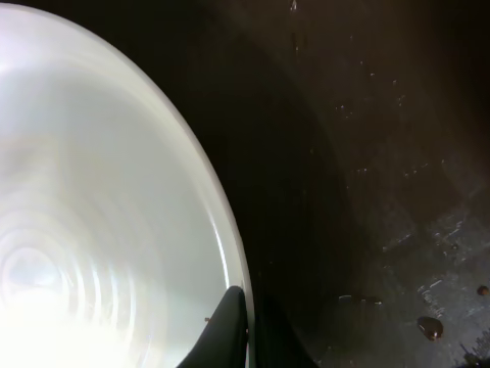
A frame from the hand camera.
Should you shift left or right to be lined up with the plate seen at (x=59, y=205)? Left.
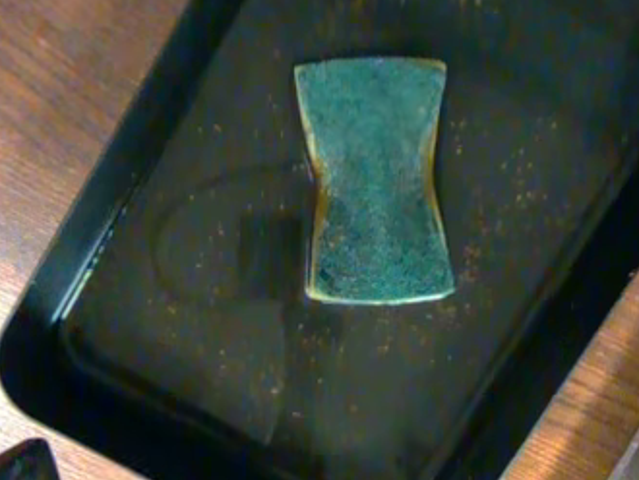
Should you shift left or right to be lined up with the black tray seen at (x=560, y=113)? Right.
